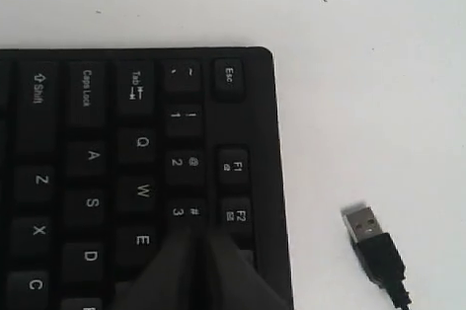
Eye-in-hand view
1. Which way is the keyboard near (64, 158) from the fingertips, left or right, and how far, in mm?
Left 50 mm
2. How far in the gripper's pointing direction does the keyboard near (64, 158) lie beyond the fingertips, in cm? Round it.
~7 cm
